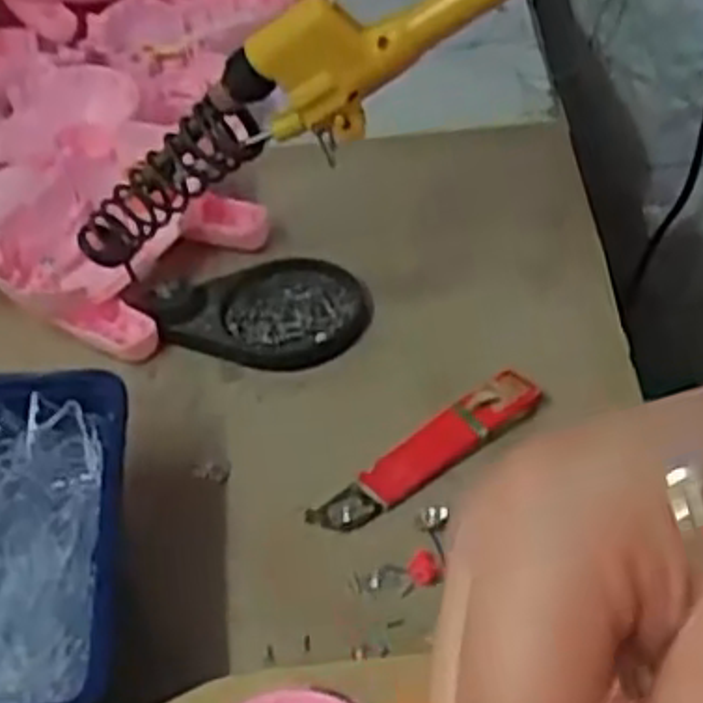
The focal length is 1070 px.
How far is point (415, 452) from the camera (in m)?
0.413
